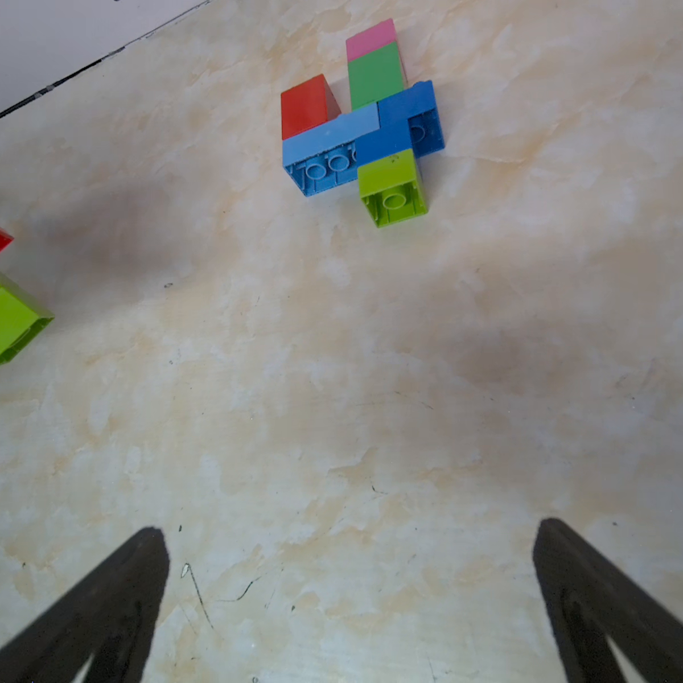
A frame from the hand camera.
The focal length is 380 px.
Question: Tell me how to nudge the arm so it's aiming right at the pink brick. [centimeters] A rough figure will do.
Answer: Approximately 1 cm to the right and 13 cm up.

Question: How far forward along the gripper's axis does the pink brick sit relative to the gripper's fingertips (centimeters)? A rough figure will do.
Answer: I'd say 23 cm.

